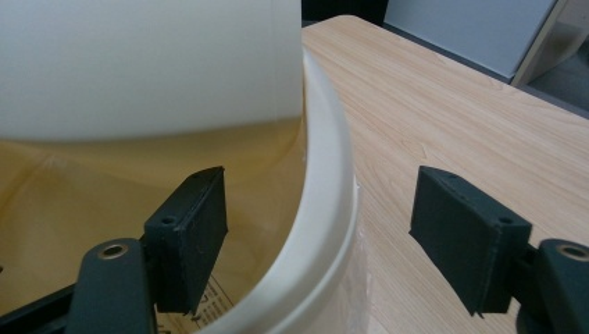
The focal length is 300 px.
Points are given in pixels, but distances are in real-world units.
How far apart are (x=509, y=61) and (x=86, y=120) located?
163.3 cm

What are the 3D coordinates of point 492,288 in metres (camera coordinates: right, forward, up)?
(0.046, 0.069, -0.028)

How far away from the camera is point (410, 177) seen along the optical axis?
0.284m

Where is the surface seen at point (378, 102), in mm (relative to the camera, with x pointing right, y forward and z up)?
(102, 364, 78)

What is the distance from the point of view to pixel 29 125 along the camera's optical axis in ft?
0.223

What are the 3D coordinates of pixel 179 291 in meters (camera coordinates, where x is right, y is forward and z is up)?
(-0.026, 0.069, -0.029)

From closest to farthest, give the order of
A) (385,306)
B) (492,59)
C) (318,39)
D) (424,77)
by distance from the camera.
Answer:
(385,306)
(424,77)
(318,39)
(492,59)

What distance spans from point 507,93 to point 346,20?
0.935 feet

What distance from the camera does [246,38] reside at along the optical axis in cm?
6.4

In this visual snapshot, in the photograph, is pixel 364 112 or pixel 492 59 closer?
pixel 364 112

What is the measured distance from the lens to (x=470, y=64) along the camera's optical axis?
1433mm

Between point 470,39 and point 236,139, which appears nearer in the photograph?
point 236,139

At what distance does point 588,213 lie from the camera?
252 millimetres

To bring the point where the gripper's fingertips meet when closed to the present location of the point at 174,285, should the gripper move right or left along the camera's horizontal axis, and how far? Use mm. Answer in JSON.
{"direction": "left", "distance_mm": 36}

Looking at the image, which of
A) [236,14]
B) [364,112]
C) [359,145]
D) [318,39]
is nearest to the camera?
[236,14]

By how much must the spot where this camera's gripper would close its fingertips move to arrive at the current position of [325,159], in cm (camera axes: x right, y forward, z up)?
(0.0, -3.1, 0.9)

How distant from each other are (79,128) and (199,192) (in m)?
0.031

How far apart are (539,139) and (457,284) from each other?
323mm

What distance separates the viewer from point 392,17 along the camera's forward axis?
1646mm

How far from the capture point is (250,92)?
7.0cm

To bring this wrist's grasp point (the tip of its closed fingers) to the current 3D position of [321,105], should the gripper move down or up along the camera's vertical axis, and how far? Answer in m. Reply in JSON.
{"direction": "up", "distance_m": 0.023}

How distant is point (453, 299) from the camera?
0.209 m

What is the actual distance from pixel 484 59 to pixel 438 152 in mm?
1374

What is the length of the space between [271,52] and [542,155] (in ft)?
1.119

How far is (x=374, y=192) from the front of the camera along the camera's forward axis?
0.899 feet

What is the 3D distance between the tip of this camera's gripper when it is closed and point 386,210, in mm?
168

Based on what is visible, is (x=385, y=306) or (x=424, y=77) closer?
(x=385, y=306)
